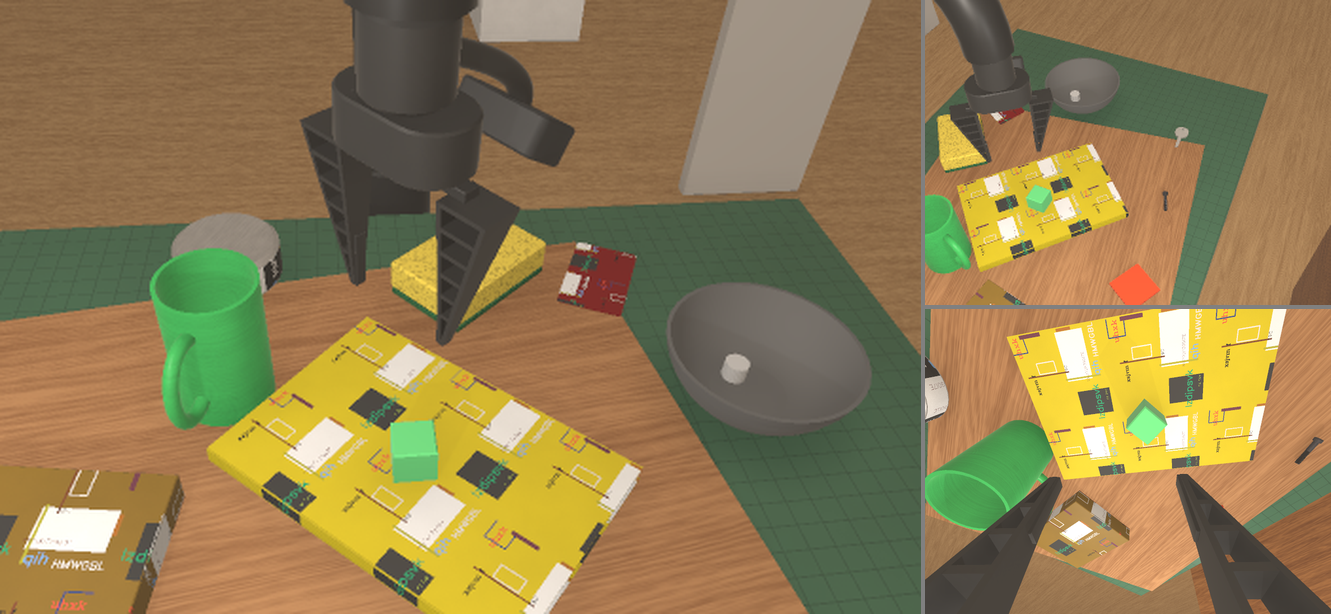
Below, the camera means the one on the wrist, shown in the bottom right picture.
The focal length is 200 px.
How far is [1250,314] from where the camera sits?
0.526ft

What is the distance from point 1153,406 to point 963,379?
20.2 centimetres

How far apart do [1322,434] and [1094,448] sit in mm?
264

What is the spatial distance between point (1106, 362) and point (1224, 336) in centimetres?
10.6

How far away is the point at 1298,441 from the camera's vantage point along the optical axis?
0.23 meters

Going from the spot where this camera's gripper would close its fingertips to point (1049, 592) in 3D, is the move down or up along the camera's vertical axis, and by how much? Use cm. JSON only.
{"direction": "down", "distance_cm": 129.8}

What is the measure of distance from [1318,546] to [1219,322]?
52.6 cm

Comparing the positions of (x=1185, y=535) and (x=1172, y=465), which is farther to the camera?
(x=1185, y=535)

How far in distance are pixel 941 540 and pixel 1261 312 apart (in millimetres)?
2254

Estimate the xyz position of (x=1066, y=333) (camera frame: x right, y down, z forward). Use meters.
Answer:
(-0.053, -0.112, 0.172)

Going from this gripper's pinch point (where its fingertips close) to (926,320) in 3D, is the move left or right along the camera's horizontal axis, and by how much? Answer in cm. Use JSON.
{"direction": "left", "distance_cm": 18.2}

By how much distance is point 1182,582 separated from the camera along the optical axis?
69.94 inches

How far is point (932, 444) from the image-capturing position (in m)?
0.25

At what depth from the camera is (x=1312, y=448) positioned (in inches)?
8.96

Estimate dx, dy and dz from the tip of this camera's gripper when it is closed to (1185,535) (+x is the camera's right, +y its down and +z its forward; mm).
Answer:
(102, 113, 222)

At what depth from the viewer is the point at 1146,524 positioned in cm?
31.8

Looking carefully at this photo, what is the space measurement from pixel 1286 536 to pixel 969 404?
679 mm

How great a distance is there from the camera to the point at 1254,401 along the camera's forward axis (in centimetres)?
19.7

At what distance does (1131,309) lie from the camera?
17.1cm

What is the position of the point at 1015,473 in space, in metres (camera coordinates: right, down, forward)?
(-0.099, 0.011, 0.173)

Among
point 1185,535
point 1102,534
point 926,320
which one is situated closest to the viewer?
point 926,320

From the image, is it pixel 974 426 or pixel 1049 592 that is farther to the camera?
pixel 1049 592

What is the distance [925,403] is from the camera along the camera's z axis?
0.625ft

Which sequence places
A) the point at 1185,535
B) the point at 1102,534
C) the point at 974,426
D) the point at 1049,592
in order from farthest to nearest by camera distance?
the point at 1049,592 → the point at 1185,535 → the point at 1102,534 → the point at 974,426

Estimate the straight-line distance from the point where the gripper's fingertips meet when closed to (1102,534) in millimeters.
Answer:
218

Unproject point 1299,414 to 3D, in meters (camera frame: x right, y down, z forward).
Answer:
(0.188, -0.051, 0.215)

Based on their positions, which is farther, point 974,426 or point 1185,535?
point 1185,535
